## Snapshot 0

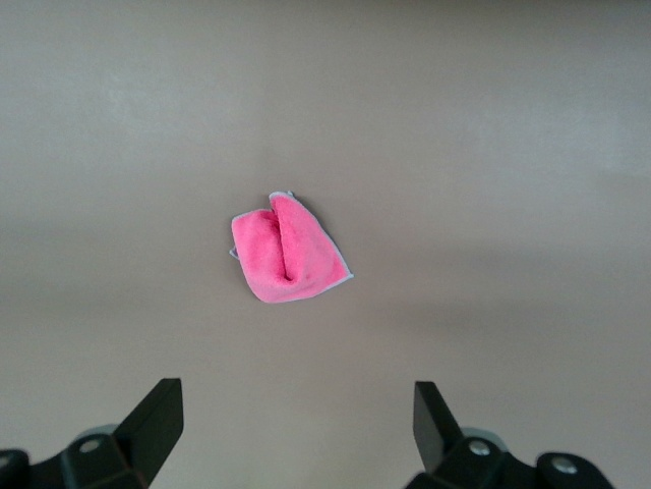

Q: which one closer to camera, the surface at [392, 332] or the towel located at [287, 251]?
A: The towel located at [287, 251]
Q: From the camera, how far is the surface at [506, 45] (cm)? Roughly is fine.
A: 50 centimeters
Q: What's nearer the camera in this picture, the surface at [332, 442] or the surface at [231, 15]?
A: The surface at [231, 15]
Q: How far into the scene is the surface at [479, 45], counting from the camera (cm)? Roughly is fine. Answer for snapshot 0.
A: 50 centimeters
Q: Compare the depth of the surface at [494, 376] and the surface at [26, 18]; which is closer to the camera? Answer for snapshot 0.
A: The surface at [26, 18]
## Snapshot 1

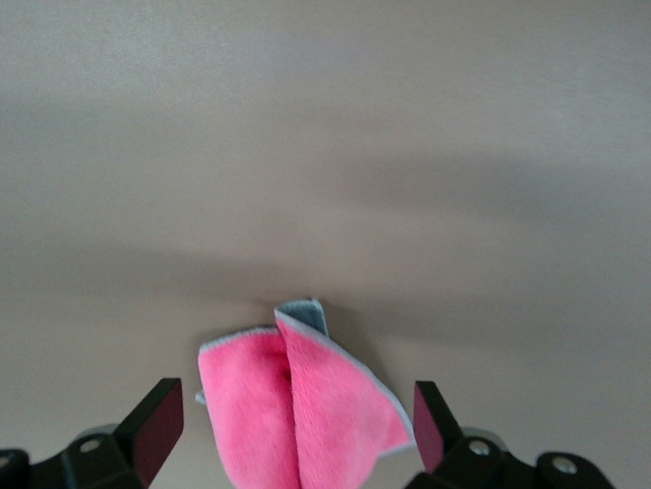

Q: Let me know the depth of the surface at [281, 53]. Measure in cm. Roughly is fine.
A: 22 centimeters
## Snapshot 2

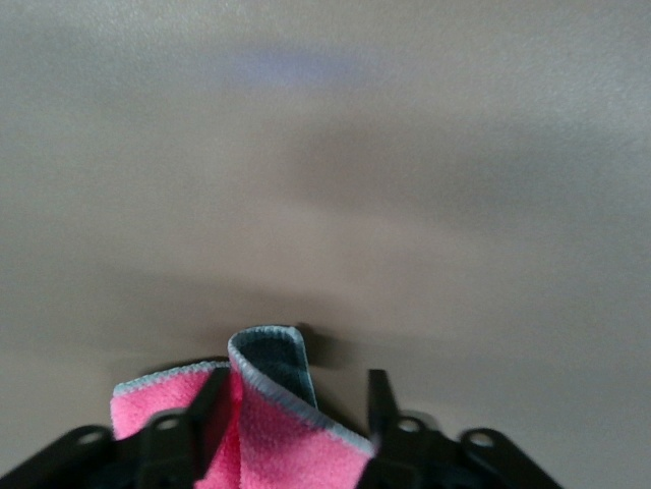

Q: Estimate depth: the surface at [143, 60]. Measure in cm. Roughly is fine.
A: 14 centimeters
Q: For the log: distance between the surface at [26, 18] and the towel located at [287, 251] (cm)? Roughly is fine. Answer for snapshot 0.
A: 44 centimeters
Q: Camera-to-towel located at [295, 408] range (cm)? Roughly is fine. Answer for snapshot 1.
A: 24 centimeters
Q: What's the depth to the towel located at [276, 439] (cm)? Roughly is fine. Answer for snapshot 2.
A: 14 centimeters
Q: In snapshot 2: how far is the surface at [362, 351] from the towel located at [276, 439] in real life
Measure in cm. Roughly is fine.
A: 6 centimeters
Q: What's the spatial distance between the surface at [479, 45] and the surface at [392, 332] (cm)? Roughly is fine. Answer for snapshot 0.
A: 41 centimeters
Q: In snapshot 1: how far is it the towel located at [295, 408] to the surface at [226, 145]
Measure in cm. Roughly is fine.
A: 16 centimeters
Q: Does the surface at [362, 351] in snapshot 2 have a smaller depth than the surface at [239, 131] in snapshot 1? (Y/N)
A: Y
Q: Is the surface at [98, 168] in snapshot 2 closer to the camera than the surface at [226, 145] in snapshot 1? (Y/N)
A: Y
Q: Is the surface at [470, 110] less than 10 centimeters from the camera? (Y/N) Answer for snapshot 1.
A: N
